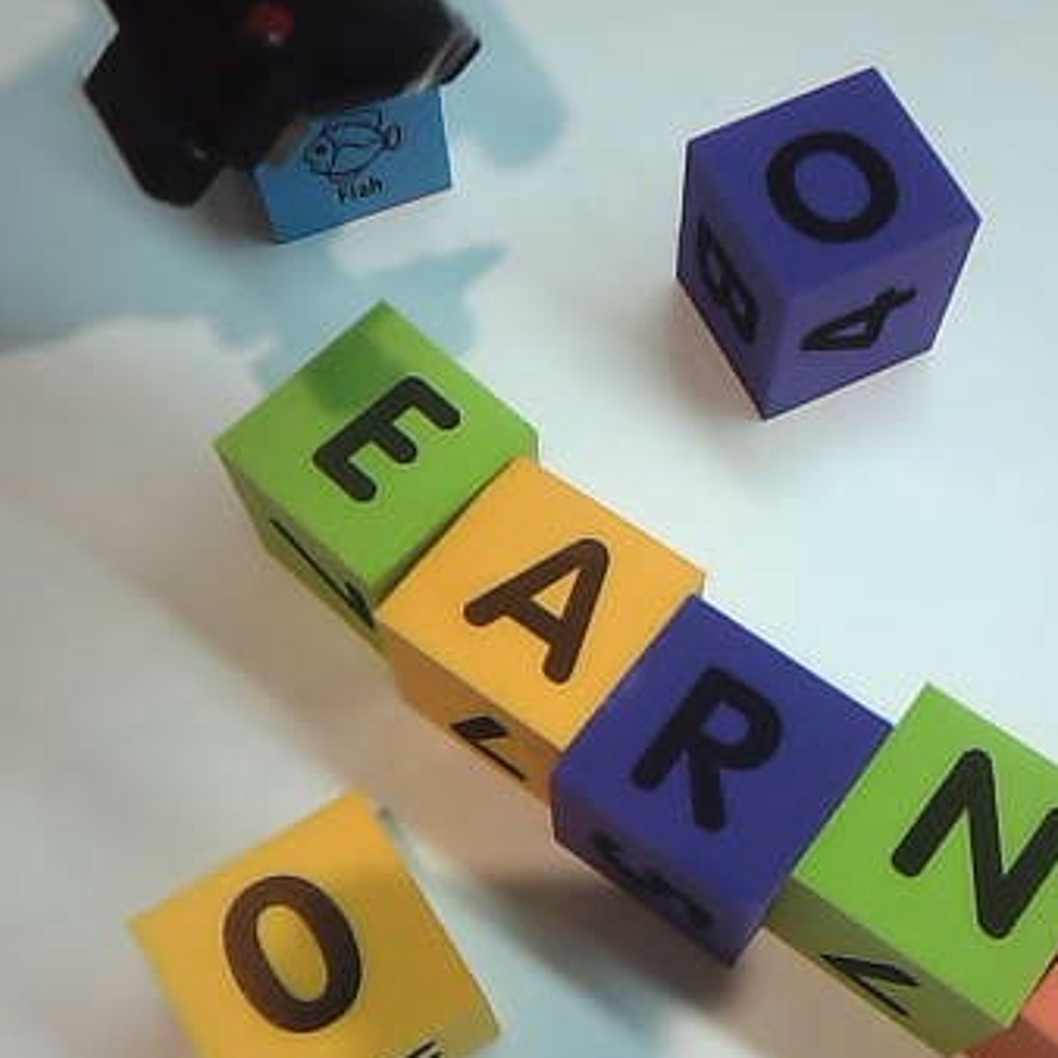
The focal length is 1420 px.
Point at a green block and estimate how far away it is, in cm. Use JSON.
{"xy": [953, 871], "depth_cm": 24.6}
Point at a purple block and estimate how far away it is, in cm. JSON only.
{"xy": [827, 230], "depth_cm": 32.0}
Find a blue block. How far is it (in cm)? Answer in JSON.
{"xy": [361, 161], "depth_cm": 36.3}
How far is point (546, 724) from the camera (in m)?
0.262
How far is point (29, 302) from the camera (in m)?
0.369
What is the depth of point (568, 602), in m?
0.271
